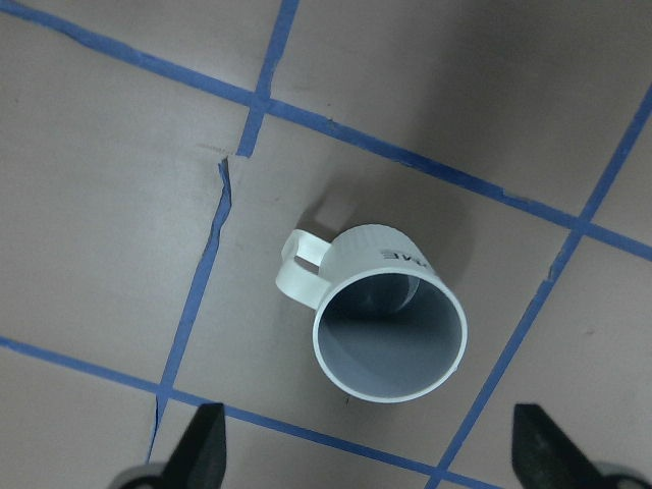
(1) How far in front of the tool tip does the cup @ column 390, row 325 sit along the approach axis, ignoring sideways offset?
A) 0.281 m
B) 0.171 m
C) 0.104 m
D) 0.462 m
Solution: B
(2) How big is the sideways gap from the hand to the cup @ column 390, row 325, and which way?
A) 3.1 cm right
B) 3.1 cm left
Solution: A
